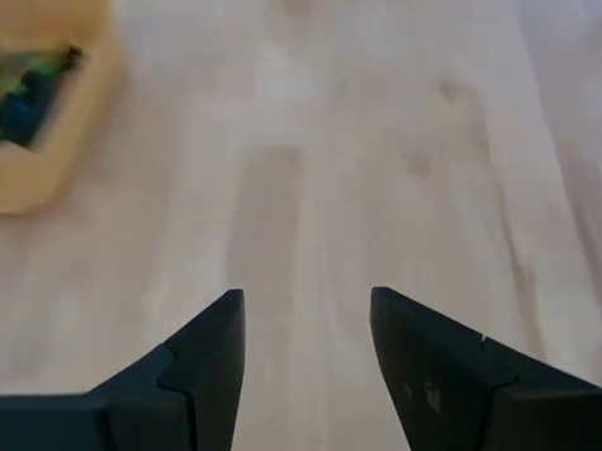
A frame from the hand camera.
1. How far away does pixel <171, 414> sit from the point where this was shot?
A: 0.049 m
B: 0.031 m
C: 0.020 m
A
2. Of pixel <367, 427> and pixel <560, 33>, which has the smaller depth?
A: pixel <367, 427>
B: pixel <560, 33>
A
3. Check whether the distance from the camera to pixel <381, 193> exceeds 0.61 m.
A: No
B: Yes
A
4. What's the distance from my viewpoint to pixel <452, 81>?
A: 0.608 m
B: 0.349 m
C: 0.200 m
B
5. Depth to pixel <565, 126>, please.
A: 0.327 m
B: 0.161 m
A
